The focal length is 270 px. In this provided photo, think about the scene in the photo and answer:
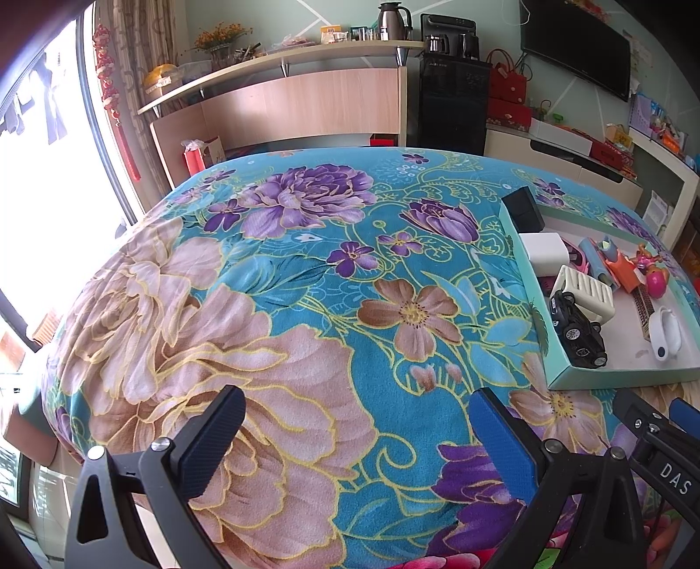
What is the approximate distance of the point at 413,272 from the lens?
225 millimetres

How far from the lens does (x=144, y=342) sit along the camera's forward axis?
192 millimetres

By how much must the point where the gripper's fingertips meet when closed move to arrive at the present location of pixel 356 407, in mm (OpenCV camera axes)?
(1, 24, 22)

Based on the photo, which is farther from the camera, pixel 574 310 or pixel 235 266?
pixel 235 266

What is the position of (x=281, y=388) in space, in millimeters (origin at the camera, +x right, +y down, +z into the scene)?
(-47, 51, 162)

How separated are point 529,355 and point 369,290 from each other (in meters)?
0.13

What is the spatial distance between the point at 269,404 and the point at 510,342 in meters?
0.17

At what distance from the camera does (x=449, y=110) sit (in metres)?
0.96

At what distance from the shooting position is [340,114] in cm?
118.4

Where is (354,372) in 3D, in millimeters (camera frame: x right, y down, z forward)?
(0, 41, 167)

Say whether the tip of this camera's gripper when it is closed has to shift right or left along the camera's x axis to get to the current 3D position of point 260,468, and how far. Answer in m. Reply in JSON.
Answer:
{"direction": "left", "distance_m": 0.054}

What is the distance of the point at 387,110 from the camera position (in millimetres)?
1142

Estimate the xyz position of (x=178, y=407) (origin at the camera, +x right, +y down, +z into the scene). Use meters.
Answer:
(-0.128, 0.071, 0.154)

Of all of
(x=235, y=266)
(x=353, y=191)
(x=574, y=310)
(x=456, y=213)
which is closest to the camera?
(x=574, y=310)

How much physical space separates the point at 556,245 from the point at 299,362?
0.766ft

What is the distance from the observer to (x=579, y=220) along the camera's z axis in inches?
9.83

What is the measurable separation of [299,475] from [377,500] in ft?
0.15

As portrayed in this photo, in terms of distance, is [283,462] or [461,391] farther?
[461,391]

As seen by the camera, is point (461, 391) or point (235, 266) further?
point (235, 266)

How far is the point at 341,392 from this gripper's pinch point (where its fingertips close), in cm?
3.4

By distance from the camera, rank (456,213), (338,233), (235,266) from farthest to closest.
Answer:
(456,213) → (338,233) → (235,266)

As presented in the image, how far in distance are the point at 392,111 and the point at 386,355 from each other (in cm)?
146.1

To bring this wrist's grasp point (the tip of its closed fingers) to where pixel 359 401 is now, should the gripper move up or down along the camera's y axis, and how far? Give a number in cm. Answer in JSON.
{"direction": "down", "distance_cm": 2.1}

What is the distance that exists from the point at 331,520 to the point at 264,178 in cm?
45.2

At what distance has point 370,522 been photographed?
0.352ft

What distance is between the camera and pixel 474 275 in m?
0.22

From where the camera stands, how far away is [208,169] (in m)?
0.48
